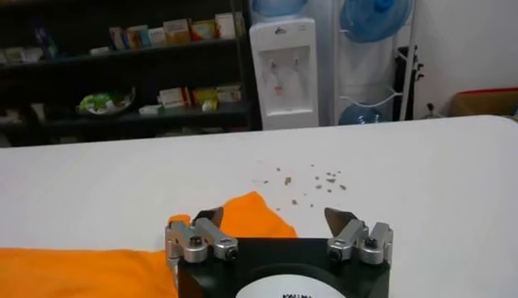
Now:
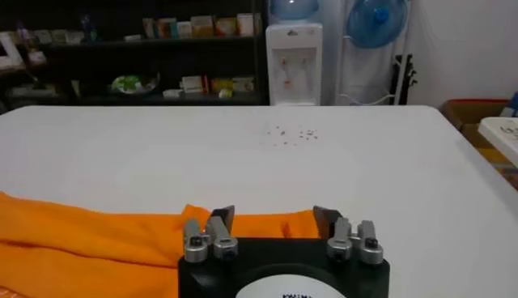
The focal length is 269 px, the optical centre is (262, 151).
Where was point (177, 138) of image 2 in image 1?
[125, 200]
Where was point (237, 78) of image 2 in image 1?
[222, 87]
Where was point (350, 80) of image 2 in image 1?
[347, 79]
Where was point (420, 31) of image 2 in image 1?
[423, 18]
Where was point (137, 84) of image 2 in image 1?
[108, 103]
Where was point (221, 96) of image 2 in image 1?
[205, 109]
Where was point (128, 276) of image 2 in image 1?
out of view
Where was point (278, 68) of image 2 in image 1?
[267, 72]
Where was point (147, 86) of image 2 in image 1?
[120, 104]
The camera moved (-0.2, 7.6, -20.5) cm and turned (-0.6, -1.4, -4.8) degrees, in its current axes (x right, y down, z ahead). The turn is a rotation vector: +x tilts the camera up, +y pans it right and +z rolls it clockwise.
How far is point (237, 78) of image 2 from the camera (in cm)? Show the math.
Match in image 1: (222, 87)
Lens distortion: small
Corrected for the turn = (222, 87) rotated by (0.6, 1.4, 4.8) degrees = (234, 81)
Disparity in x = 234 - 237 = -3 px, too small to triangulate
Depth ~ 181.8 cm
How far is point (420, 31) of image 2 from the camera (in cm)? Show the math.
Match in image 1: (423, 18)
Lens distortion: small
Corrected for the turn = (423, 18) rotated by (0.6, 1.4, 4.8) degrees = (444, 27)
Disparity in x = 444 - 420 = 24 px
Pixels from centre = 444 - 262 = 182 px
Depth = (focal length * move right - pixels from centre * move ahead) / disparity = (269 * (-0.2) - 182 * (-20.5)) / 24 = (-53.8 - (-3731)) / 24 = 3677.2 / 24 = 153.2 cm
